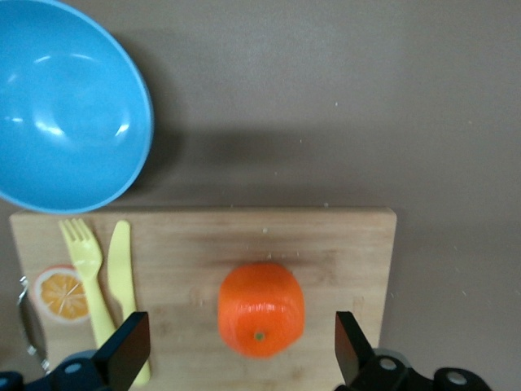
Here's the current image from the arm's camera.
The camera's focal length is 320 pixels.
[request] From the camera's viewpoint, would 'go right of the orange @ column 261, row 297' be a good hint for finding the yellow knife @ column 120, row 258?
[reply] no
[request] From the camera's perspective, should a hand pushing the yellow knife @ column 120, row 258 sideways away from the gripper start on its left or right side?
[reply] right
